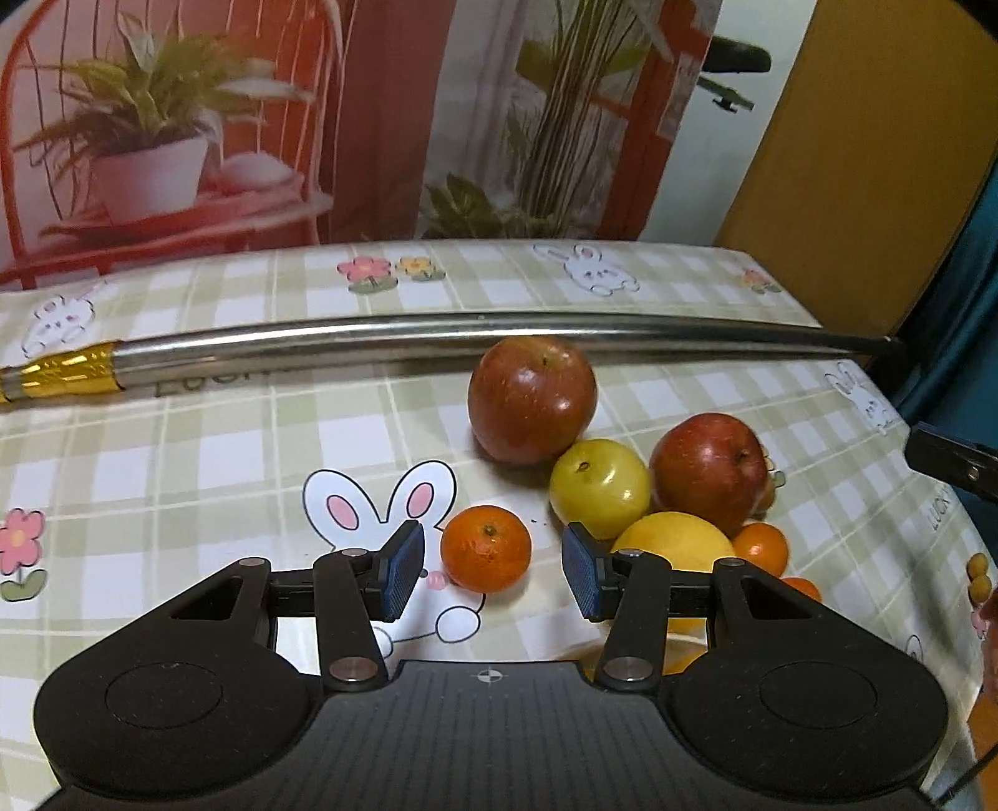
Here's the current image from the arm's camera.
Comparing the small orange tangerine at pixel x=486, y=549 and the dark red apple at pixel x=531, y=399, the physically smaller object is the small orange tangerine.
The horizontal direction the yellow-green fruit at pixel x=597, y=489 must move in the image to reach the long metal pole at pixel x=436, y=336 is left.
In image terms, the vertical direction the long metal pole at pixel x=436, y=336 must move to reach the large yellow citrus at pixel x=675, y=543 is down.
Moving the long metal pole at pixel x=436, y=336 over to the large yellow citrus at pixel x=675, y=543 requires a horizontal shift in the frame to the right.
